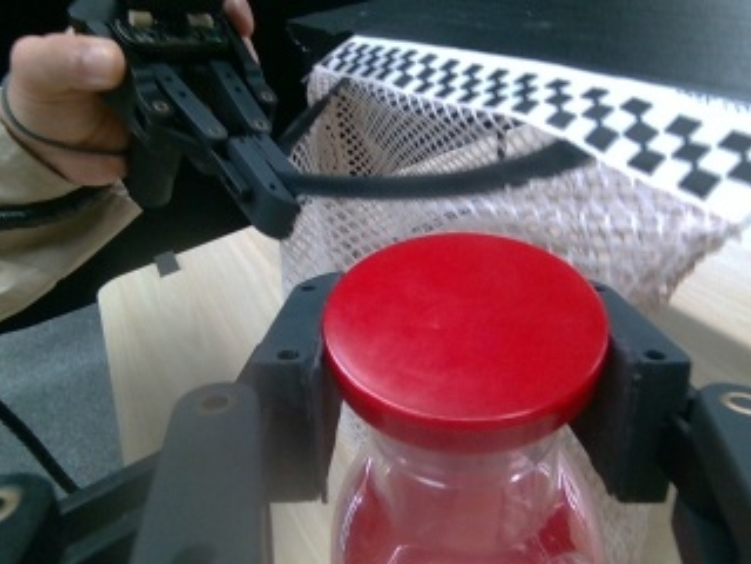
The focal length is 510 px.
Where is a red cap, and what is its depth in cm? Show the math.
Location: (463, 325)
Edge pixels: (325, 341), (606, 341)
Apparent size = 606 - 325 = 281 px
Physical size ≈ 4.2 cm
Depth = focal length × physical size / apparent size = 510 × 4.2 / 281 = 7.6 cm
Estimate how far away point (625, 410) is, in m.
0.075
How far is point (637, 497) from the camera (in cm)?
7.8
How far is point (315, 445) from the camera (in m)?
0.077
